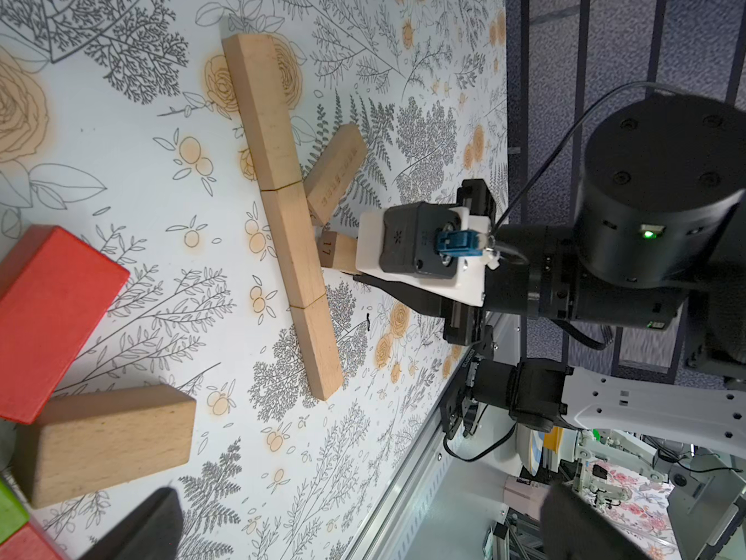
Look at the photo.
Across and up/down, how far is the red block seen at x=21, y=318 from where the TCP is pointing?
110 mm left, 26 mm up.
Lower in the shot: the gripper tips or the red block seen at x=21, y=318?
The gripper tips.
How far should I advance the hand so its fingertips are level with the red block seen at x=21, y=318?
43 mm.
